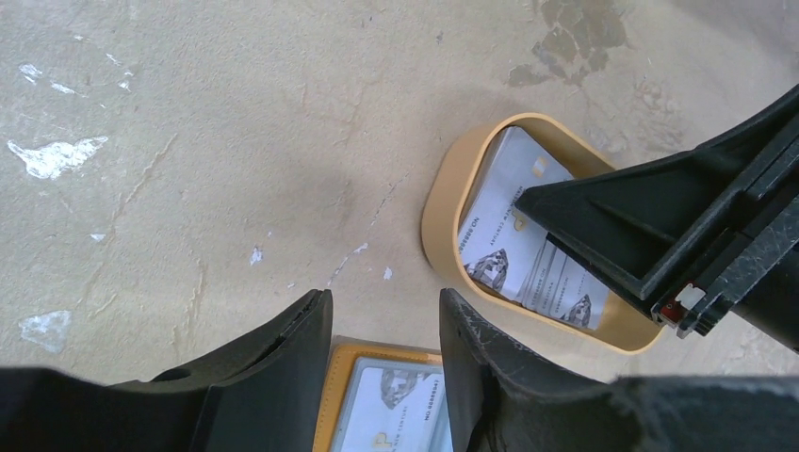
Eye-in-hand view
How much lateral travel brings the tool tip in line with the yellow tray at column 625, row 331, in inches?

For the yellow tray at column 625, row 331: 6.3 inches to the right.

I want to know the distance between the gripper fingertips and the pale VIP card at column 389, row 419. [inches]

Looks like 4.4 inches.

fingertips to the yellow tray at column 625, row 331, forward component along the approach axis only, in inches?

2.1 inches in the pointing direction.

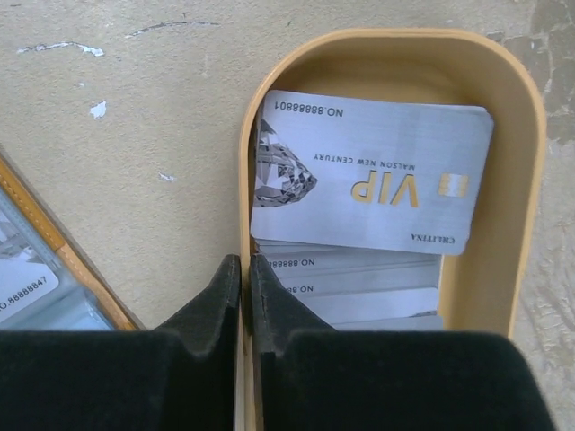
How much lateral travel brings the tool tip in line with the yellow tray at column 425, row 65, in inches?

For the yellow tray: 2.7 inches to the right.

I want to know the distance between the gripper fingertips and the card at column 369, row 166. [inches]

Looks like 2.3 inches.

fingertips to the yellow tray, forward component along the approach axis only, in inches?

2.2 inches in the pointing direction.

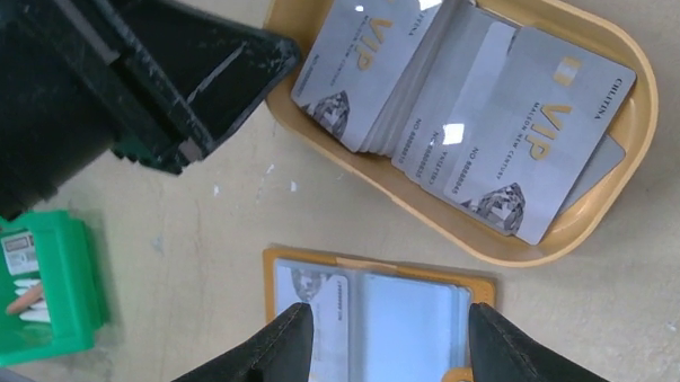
How much lateral travel brings the tool tip in line with the yellow tray at column 297, row 17, in inches?

For the yellow tray at column 297, row 17: 1.9 inches to the left.

I want to know the distance between the gripper fingertips and the card holder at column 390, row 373. [inches]

Looks like 5.7 inches.

fingertips to the yellow tray at column 297, row 17, forward component along the approach axis only, in inches?

6.9 inches in the pointing direction.

